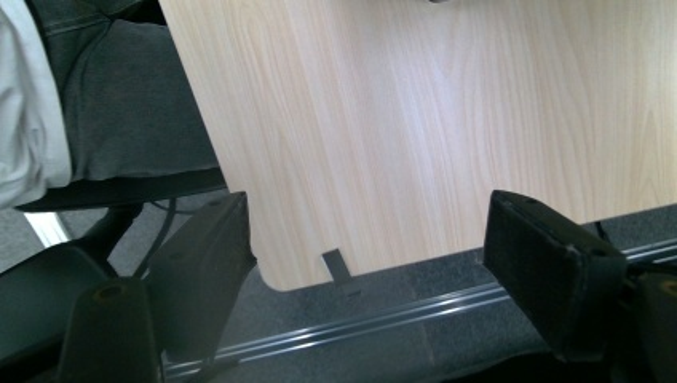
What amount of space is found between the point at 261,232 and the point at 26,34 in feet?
1.04

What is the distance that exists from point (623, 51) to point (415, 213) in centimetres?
24.4

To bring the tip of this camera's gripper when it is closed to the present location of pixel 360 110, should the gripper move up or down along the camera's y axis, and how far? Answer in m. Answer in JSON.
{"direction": "up", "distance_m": 0.085}

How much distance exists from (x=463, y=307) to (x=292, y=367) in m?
0.64

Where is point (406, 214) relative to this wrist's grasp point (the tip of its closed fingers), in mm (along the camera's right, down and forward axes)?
(65, 19, 263)

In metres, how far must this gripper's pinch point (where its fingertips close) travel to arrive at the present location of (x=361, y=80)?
0.24

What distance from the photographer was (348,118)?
1.122 ft

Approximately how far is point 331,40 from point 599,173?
30.6cm

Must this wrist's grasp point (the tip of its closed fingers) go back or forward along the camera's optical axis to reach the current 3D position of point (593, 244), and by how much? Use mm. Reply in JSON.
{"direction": "back", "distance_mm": 44}

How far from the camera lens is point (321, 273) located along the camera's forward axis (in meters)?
0.40

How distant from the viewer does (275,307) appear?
116.8 cm

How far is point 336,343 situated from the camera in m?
1.22

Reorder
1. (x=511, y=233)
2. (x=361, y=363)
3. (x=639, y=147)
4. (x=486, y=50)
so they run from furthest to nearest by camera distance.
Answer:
(x=361, y=363) > (x=639, y=147) > (x=486, y=50) > (x=511, y=233)

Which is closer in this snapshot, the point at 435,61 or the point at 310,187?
the point at 435,61

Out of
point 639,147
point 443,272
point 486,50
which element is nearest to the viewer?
point 486,50

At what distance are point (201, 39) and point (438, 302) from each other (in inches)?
42.45

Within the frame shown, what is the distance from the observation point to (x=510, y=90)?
0.33 meters

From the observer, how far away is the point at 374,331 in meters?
1.19

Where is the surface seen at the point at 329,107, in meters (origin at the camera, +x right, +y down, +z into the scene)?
(-0.008, -0.081, 0.338)

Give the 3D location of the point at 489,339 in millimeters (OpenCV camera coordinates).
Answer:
(524, 513, 1195)

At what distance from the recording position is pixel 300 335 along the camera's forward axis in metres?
1.20

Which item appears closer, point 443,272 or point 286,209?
point 286,209

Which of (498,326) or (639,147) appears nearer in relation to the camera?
(639,147)

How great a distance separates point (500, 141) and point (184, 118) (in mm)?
363

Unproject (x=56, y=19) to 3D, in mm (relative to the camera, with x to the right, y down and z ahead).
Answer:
(-312, -190, 383)

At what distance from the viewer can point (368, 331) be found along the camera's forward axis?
1.19 m

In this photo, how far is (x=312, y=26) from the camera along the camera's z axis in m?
0.31
